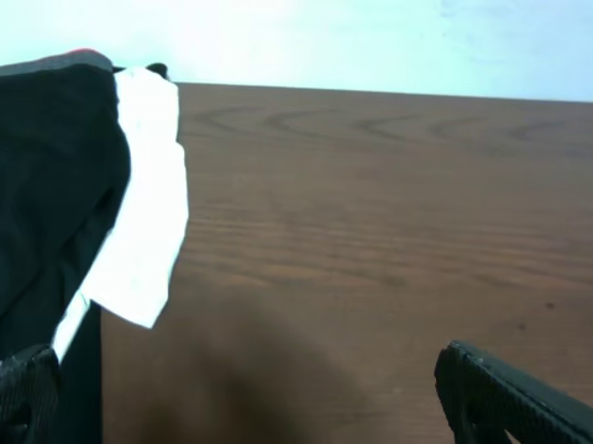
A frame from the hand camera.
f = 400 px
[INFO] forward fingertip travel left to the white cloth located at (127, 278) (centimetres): 17.1
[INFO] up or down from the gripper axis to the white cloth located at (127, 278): down
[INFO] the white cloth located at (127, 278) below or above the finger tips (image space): above
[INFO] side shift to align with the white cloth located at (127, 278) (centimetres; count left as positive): 8.8
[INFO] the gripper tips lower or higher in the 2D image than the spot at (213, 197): lower
